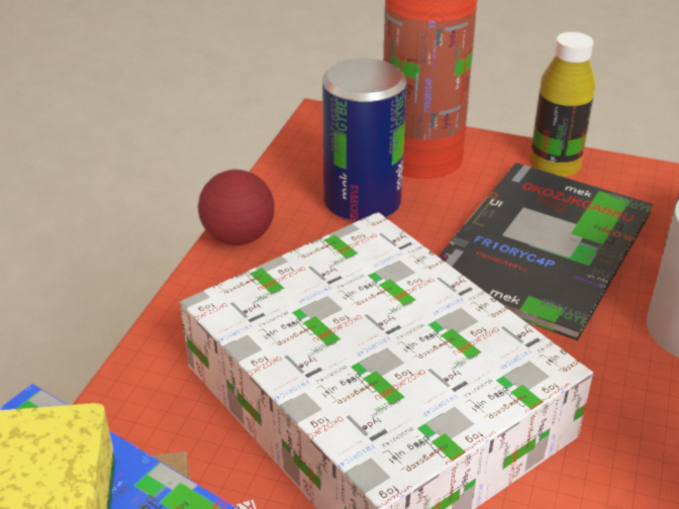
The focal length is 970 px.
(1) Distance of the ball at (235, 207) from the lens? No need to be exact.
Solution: 0.74 m
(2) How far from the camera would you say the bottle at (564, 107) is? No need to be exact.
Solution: 0.82 m
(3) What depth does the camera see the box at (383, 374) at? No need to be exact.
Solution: 0.58 m
